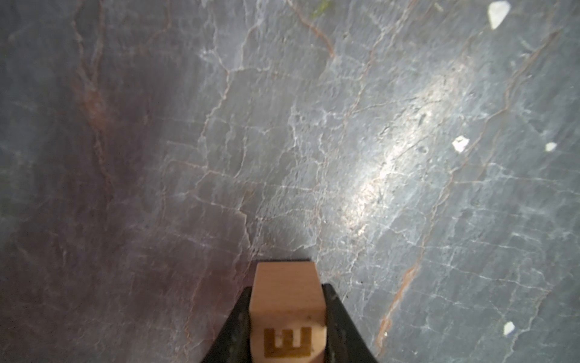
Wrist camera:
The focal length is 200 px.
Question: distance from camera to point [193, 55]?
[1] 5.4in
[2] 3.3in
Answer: [2] 3.3in

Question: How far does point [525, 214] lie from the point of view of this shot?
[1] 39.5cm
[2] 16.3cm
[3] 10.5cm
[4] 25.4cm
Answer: [3] 10.5cm

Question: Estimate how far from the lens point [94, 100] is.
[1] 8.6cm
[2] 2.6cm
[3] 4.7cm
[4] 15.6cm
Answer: [1] 8.6cm

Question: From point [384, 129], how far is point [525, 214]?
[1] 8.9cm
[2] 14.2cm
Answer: [1] 8.9cm

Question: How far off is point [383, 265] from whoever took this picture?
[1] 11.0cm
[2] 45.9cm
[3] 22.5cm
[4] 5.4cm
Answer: [1] 11.0cm

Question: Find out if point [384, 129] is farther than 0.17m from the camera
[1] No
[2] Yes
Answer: [1] No

